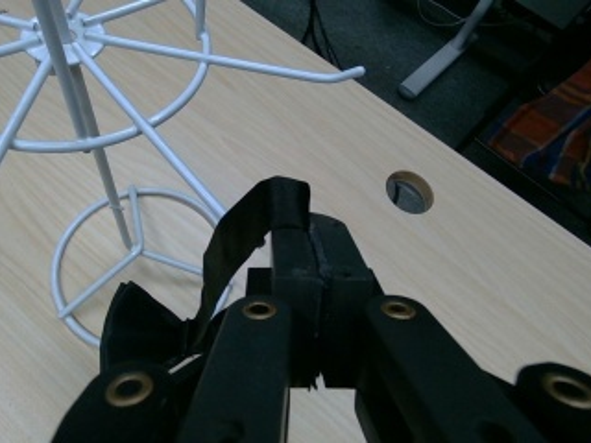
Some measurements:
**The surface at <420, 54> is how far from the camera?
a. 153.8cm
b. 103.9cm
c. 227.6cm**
a

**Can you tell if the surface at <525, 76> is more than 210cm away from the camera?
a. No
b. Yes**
a

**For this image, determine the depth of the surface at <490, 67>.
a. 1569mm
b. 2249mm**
a

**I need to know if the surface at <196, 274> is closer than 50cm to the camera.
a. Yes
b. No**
a

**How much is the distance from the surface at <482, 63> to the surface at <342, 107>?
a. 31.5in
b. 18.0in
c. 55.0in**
c

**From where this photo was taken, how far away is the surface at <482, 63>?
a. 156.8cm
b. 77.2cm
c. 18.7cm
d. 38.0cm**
a

